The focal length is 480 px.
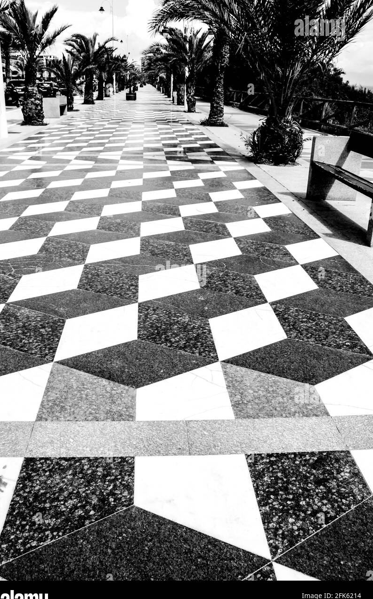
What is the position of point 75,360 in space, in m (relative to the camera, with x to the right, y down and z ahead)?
(-0.58, 0.32, 2.52)

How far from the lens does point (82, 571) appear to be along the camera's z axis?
4.69ft

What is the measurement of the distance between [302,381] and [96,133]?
40.1ft

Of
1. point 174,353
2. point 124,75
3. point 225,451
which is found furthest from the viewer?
point 124,75

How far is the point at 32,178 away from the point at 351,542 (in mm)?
6751

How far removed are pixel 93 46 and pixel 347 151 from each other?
20141 mm

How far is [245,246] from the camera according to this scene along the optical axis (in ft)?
14.2

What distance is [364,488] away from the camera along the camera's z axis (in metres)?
1.77

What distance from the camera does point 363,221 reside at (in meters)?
5.08

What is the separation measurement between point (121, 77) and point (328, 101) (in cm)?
4606

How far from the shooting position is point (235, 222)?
198 inches

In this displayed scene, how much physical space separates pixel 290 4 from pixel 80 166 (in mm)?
4098

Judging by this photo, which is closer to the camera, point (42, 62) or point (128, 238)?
point (128, 238)

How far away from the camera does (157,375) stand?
2.41 m

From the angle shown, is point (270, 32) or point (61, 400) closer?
point (61, 400)

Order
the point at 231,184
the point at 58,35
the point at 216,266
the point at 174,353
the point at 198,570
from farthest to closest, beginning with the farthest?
1. the point at 58,35
2. the point at 231,184
3. the point at 216,266
4. the point at 174,353
5. the point at 198,570

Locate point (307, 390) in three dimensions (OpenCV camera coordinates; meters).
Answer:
(0.57, 0.43, 2.32)

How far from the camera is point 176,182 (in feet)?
22.9

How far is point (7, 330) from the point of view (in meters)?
2.82

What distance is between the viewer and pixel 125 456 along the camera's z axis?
1874 millimetres

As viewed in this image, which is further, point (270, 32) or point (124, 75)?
point (124, 75)

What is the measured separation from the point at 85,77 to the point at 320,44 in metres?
19.3
